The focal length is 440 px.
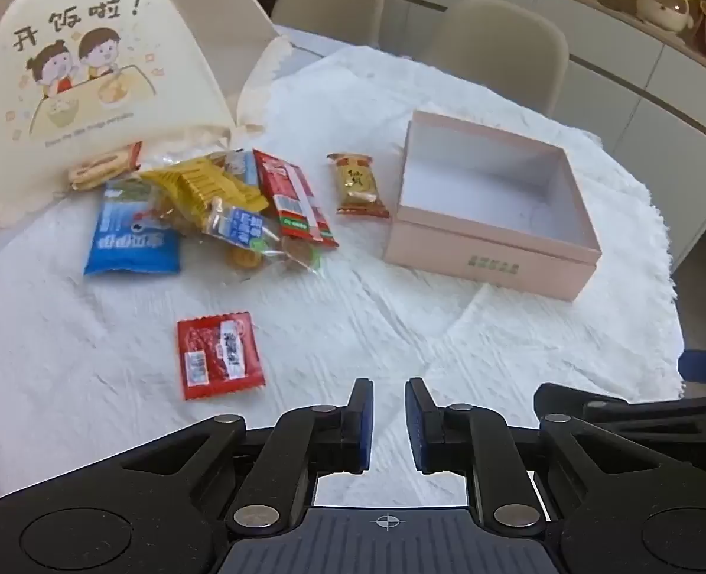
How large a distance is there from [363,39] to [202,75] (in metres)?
1.024

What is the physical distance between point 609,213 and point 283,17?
52.86 inches

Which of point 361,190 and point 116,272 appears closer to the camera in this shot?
point 116,272

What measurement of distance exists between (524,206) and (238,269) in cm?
33.9

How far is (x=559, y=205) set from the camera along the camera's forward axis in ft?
1.567

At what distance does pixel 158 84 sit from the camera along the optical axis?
0.468 m

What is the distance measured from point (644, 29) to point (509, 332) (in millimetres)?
1203

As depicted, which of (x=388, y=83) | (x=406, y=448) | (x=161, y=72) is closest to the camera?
(x=406, y=448)

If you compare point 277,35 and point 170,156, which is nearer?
point 170,156

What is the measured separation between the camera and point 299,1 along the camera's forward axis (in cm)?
131.4

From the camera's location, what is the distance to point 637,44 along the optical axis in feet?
3.161

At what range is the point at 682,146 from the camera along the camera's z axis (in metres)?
1.051

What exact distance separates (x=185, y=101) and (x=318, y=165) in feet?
0.630

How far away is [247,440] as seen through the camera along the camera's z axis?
3.54 inches

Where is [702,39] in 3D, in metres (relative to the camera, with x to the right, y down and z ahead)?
(1.157, -0.840, 0.956)

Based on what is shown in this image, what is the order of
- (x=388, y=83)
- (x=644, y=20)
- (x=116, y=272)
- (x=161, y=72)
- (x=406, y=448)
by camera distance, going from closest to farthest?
1. (x=406, y=448)
2. (x=116, y=272)
3. (x=161, y=72)
4. (x=388, y=83)
5. (x=644, y=20)

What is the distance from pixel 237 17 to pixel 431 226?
26.56 inches

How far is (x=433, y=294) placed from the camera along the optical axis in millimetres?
398

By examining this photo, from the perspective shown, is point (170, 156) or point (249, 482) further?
point (170, 156)

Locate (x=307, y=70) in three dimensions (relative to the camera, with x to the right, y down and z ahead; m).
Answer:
(-0.081, -0.362, 0.679)

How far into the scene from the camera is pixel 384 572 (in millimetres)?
50

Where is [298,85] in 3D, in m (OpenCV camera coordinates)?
(-0.088, -0.312, 0.636)

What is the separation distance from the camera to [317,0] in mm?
1298
